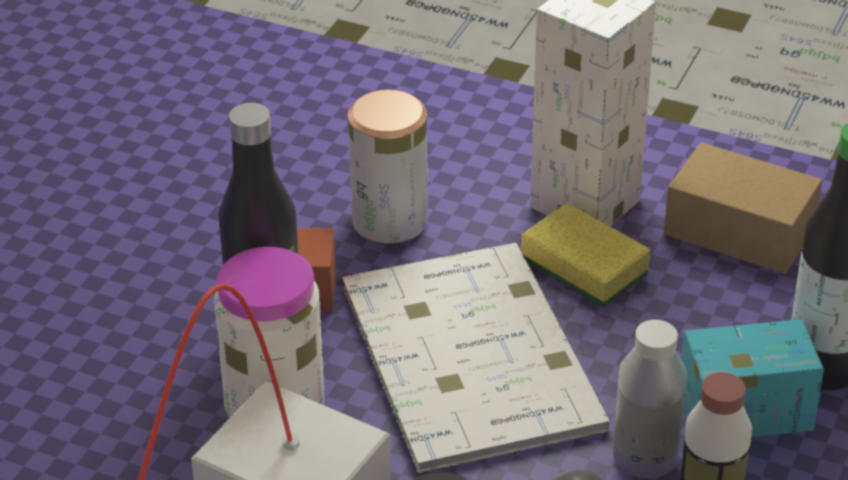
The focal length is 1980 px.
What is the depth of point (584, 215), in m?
1.70
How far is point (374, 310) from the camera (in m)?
1.63
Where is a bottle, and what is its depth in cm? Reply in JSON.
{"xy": [650, 403], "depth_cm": 145.0}
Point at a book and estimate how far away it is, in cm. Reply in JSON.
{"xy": [472, 357], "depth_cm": 158.8}
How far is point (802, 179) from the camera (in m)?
1.70
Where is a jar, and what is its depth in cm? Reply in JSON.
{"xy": [280, 321], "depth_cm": 146.3}
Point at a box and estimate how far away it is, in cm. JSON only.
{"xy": [591, 105], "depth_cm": 163.9}
